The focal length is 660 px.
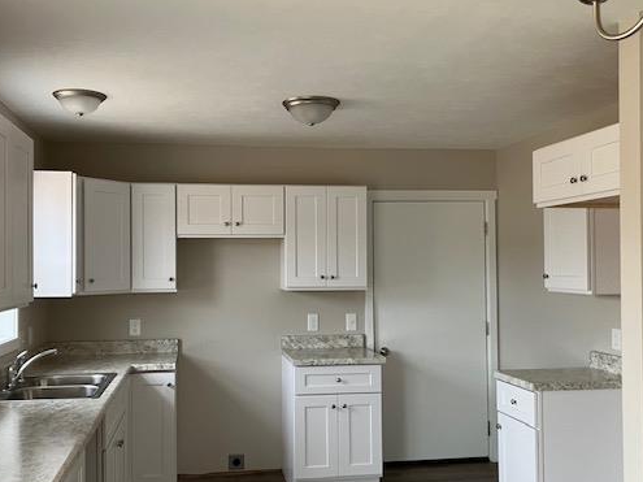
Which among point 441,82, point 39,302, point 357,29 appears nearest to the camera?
point 357,29

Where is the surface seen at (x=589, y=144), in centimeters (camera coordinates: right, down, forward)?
(117, -42, 293)

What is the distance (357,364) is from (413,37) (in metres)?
2.35

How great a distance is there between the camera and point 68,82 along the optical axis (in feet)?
10.4

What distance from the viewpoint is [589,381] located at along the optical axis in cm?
346

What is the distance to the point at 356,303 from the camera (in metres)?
4.98

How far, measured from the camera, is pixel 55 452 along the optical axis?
211 centimetres

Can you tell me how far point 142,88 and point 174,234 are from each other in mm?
1377

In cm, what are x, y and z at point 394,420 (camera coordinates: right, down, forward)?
(55, 136, 493)

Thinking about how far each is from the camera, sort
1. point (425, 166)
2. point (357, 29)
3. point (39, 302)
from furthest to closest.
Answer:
point (425, 166)
point (39, 302)
point (357, 29)

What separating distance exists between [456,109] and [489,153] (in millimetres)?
1480

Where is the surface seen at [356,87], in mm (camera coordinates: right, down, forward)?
(174, -766, 3326)

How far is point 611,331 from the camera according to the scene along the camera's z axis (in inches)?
153

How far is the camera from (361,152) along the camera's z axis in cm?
504

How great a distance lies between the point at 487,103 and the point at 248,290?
216cm

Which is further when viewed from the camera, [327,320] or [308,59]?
[327,320]

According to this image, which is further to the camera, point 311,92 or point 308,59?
point 311,92

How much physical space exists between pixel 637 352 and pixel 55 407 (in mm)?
2344

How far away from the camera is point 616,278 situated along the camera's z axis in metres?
3.53

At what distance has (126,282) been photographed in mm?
4332

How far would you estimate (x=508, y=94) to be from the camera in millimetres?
3520

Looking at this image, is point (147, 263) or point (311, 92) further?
point (147, 263)

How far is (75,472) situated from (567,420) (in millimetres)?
2384
